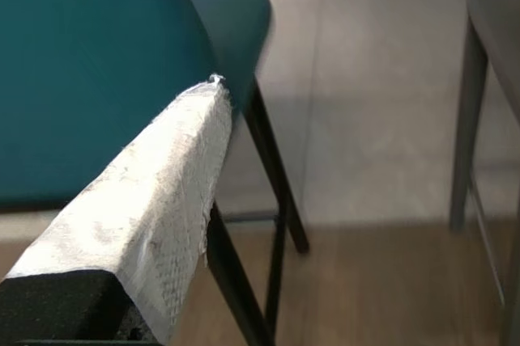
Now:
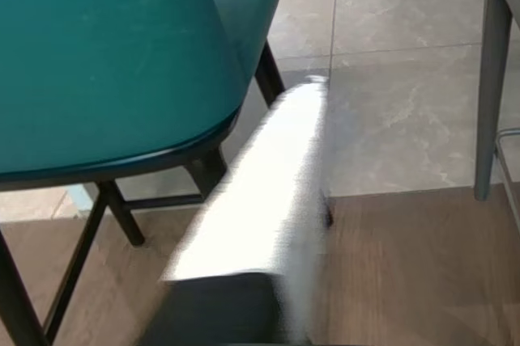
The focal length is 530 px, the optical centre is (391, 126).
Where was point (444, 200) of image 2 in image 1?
[419, 230]
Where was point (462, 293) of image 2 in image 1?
[434, 323]
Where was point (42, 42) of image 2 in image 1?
[49, 79]
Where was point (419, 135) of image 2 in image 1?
[397, 165]
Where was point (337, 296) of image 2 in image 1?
[311, 323]
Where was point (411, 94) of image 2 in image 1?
[390, 124]
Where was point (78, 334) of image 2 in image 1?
out of view
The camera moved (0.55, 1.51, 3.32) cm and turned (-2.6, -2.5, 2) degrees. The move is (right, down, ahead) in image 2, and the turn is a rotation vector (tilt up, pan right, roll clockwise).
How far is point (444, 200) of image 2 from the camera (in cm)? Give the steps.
Same point in image 1: (419, 230)
Lens distortion: small
Without the rotation = (419, 230) rotated by (2.6, 2.5, -2) degrees = (445, 204)
Shift in y = 204 - 200 = 4 px, too small to triangulate
Depth by eye ≈ 115.8 cm
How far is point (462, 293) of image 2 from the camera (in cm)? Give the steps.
Same point in image 1: (434, 323)
Lens distortion: small
Without the rotation = (434, 323) rotated by (2.6, 2.5, -2) degrees = (463, 295)
Shift in y = 295 - 293 = 2 px, too small to triangulate
Depth by eye ≈ 97.6 cm
